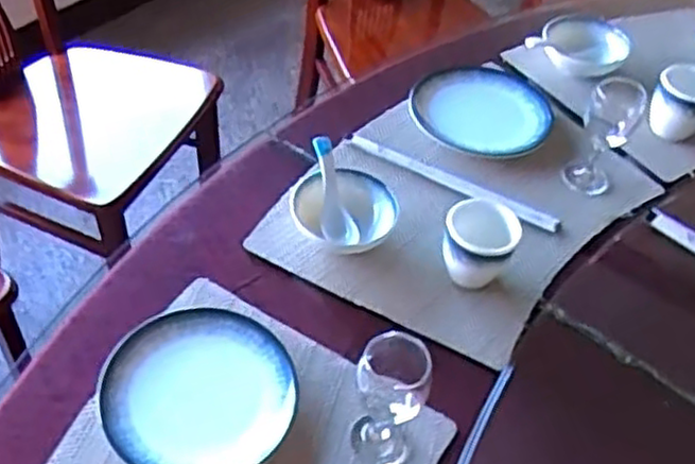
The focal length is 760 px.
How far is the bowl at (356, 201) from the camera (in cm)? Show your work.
Opposite edges: (289, 208), (398, 208)
Actual size ≈ 12.1 cm
Size in pixels = 398 - 289 = 109 px
Distance = focal length * actual size / size in pixels = 760 * 12.1 / 109 = 84.4 cm
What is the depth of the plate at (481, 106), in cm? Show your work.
Opposite edges: (414, 87), (550, 132)
Actual size ≈ 18.9 cm
Size in pixels = sqrt((550 - 414)^2 + (132 - 87)^2) = 143 px
Distance = focal length * actual size / size in pixels = 760 * 18.9 / 143 = 100.4 cm
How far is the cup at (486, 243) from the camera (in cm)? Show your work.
Opposite edges: (478, 197), (478, 289)
Actual size ≈ 9.5 cm
Size in pixels = 289 - 197 = 92 px
Distance = focal length * actual size / size in pixels = 760 * 9.5 / 92 = 78.5 cm
